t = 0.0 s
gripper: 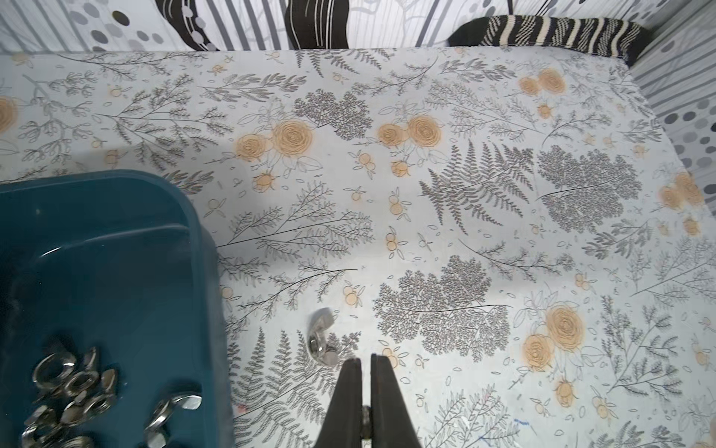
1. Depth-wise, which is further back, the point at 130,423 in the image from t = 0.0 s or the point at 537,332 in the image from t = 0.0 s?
point at 537,332 in the image from t = 0.0 s
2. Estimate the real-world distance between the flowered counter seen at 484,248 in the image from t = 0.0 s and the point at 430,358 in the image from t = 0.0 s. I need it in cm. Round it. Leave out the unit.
11
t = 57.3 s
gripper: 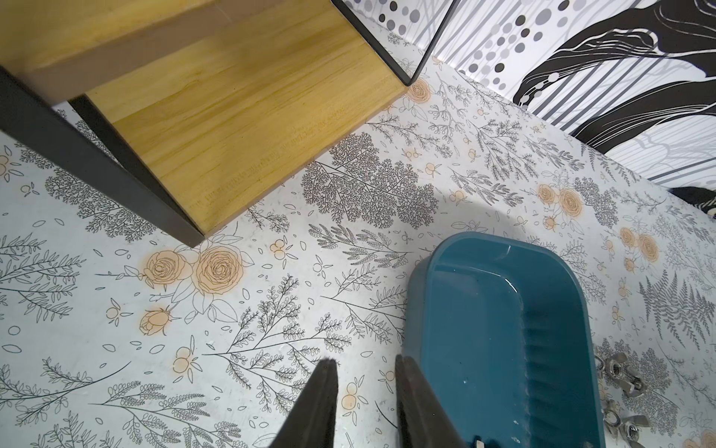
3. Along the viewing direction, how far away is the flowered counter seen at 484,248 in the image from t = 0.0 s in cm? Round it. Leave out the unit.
25
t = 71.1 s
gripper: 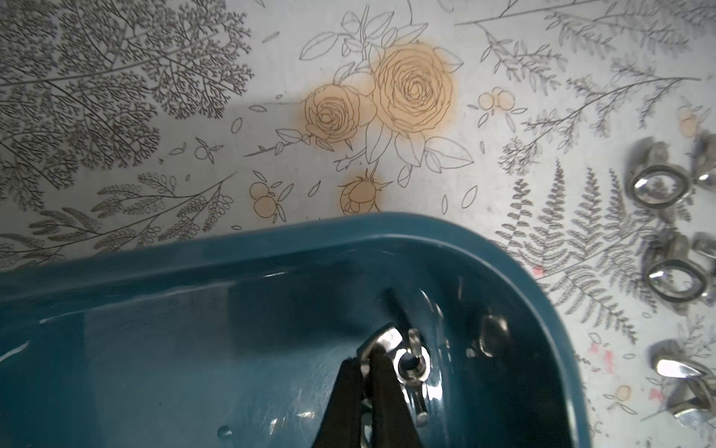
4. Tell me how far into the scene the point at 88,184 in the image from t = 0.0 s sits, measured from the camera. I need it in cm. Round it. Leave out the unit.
16
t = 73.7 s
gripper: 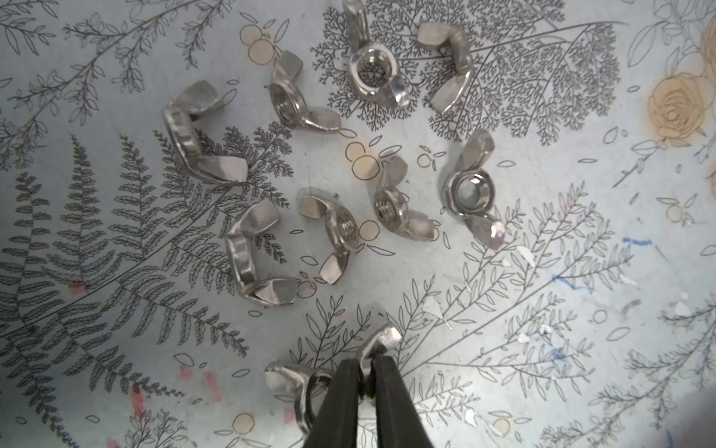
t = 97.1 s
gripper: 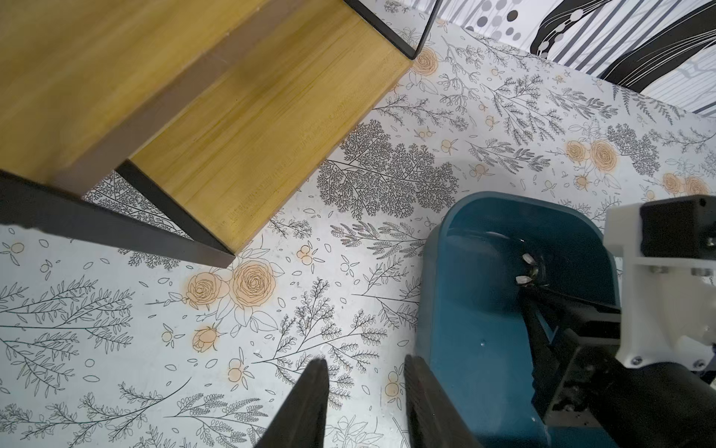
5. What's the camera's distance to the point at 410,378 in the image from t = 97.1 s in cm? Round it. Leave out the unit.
8
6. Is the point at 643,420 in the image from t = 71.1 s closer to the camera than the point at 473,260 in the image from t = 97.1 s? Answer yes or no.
Yes.
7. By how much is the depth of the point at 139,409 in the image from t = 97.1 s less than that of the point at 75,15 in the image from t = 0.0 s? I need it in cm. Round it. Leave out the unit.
4
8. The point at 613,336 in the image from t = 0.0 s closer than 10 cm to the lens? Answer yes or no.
No.
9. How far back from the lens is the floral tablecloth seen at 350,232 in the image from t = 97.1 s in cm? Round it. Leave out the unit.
25
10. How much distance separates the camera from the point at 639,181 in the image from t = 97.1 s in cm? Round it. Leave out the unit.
32
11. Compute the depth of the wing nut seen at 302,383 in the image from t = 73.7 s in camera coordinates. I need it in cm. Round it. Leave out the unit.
9
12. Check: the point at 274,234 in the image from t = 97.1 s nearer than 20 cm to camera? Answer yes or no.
No.
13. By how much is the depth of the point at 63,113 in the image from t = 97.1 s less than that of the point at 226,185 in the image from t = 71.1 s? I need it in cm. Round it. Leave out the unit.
5
